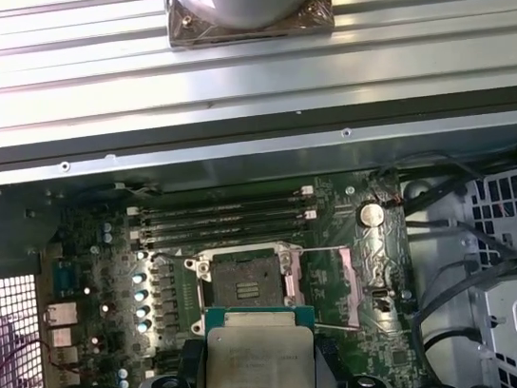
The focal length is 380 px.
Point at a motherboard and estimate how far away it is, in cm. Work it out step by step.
Pixel: (150, 259)
Endpoints: (50, 299), (412, 282)
Size in pixels = sqrt((412 - 50)**2 + (299 - 282)**2) = 362 px
Physical size ~ 30.4 cm
Distance = focal length * physical size / size in pixels = 380 * 30.4 / 362 = 31.9 cm
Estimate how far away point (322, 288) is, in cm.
32.3
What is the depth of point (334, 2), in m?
0.367
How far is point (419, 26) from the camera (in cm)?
36.3
